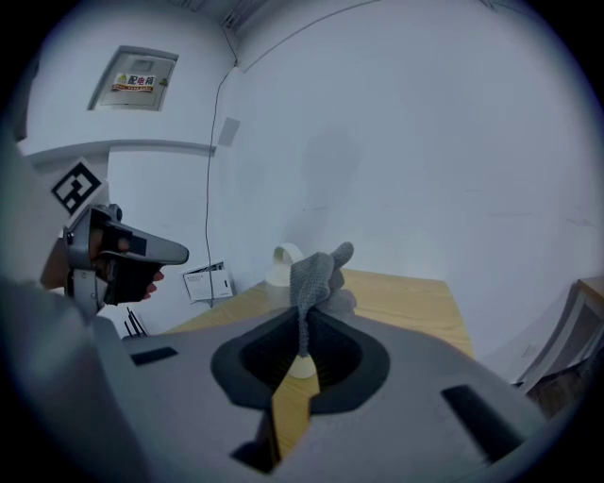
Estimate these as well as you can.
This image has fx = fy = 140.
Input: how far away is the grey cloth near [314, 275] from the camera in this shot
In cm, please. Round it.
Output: around 11 cm
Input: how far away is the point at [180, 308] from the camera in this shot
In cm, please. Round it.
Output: around 69 cm
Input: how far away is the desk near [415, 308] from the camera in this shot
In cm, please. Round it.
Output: around 27 cm
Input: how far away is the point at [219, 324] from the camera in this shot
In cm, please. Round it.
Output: around 29 cm
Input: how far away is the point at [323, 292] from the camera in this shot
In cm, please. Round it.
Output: around 10 cm
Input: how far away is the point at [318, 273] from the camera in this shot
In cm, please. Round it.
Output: around 11 cm
